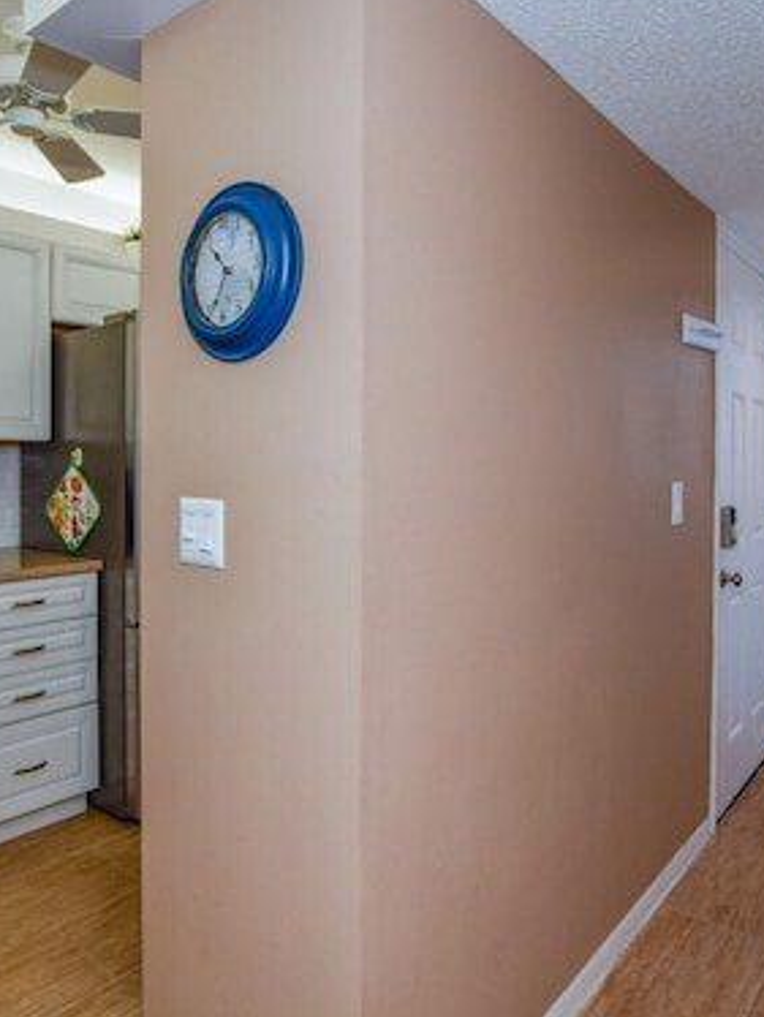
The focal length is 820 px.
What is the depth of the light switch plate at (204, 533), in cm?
149.0
